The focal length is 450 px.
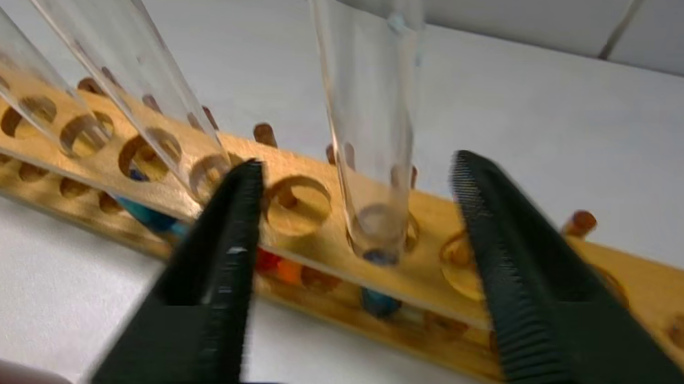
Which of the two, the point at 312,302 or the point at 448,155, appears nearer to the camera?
the point at 312,302

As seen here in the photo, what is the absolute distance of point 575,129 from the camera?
265 millimetres

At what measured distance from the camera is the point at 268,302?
0.719ft

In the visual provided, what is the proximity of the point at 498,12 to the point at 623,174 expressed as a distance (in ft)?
0.417

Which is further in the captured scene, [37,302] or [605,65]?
[605,65]

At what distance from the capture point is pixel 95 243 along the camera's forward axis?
0.786 ft

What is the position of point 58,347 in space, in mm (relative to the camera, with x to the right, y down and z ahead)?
(-138, 76, 212)

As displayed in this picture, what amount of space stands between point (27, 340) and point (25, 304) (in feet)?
0.065

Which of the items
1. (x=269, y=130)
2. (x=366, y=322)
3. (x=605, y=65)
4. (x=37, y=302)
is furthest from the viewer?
(x=605, y=65)

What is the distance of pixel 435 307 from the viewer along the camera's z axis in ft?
0.431

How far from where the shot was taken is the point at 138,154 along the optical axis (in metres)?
0.167

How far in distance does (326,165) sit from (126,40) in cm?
7.8

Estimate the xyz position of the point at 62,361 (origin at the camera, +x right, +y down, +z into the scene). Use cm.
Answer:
(-13.4, 8.2, 20.9)

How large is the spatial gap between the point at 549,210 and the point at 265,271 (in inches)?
5.95

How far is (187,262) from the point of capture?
9.6cm

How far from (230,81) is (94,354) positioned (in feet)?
0.595

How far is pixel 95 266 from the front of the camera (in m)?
0.233

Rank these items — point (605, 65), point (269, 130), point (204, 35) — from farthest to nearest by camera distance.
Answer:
point (204, 35), point (605, 65), point (269, 130)

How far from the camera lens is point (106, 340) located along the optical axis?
0.698 feet

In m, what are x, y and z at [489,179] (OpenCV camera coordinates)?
(0.039, -0.003, 0.121)

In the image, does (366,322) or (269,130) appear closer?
(269,130)

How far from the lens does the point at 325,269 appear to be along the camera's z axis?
142 millimetres

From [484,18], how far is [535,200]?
133 millimetres
